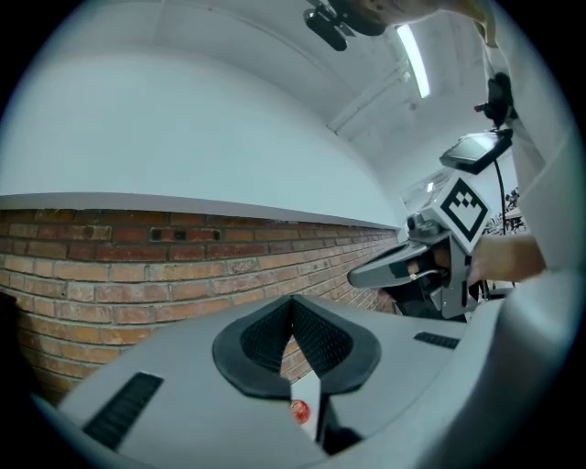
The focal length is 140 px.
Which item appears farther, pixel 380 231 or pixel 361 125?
pixel 361 125

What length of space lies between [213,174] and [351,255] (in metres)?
0.929

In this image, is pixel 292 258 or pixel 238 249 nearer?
pixel 238 249

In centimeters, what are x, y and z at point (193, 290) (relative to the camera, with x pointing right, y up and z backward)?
(-28.6, -17.0, -33.6)

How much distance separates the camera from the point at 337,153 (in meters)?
1.204

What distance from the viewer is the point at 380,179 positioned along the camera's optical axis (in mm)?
2630

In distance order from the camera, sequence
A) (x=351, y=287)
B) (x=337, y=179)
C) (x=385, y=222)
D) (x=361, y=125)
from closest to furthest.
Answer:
(x=351, y=287) < (x=337, y=179) < (x=385, y=222) < (x=361, y=125)

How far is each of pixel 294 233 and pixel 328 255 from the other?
0.838ft

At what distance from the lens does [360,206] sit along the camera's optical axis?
3.320 feet

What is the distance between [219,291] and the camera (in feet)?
1.247

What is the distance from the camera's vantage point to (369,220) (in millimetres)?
1044

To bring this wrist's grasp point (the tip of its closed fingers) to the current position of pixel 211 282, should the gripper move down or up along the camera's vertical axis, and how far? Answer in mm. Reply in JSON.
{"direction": "down", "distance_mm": 100}

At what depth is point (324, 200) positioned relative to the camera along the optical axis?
2.241 ft

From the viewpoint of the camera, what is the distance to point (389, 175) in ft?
8.248

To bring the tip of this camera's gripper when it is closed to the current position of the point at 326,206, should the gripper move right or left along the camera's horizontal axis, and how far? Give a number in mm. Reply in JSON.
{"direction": "right", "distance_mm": 163}

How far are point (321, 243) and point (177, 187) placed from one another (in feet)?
2.262

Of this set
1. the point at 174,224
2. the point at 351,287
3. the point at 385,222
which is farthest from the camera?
the point at 385,222

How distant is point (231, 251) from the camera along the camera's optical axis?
45.0 centimetres

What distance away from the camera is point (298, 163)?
2.139 feet

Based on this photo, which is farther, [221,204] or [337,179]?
[337,179]

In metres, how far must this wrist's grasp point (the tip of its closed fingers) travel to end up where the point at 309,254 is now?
0.577

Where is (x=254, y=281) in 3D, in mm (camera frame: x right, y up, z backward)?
(-134, -173, -463)

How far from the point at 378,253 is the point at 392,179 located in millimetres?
2191

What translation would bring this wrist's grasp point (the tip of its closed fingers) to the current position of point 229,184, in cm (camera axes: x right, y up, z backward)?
(-19.1, 19.4, -26.2)

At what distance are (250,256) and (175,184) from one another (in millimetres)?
327

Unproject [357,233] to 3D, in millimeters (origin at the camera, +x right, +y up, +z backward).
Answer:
(562, -4, -1119)

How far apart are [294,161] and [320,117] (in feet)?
4.955
